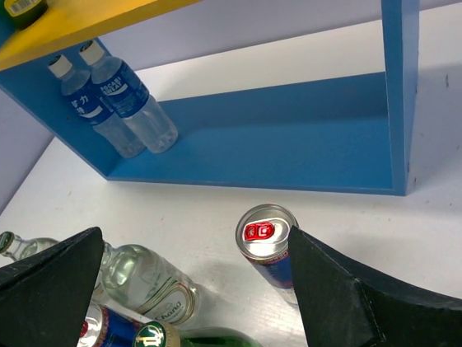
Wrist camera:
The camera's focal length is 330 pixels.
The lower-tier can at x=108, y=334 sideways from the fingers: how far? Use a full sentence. The arm's lateral step to align the jaws with the lower-tier can at x=108, y=334 is 3.2in left.
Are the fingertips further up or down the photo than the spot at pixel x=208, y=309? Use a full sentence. In the photo, the fingertips appear further up.
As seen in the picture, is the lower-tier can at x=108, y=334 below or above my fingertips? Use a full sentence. The lower-tier can at x=108, y=334 appears below the fingertips in the picture.
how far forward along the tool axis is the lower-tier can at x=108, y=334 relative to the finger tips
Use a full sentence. Measured along the approach axis, the fingertips are short of the lower-tier can at x=108, y=334 by 0.4in.
